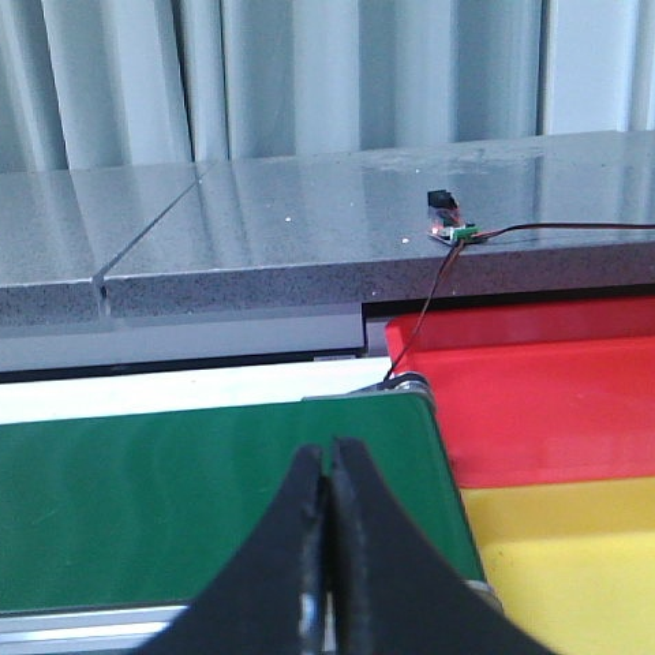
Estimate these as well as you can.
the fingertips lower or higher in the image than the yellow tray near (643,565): higher
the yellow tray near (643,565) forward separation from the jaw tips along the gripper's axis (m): 0.19
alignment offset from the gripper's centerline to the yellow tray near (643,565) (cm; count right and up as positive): [+16, -18]
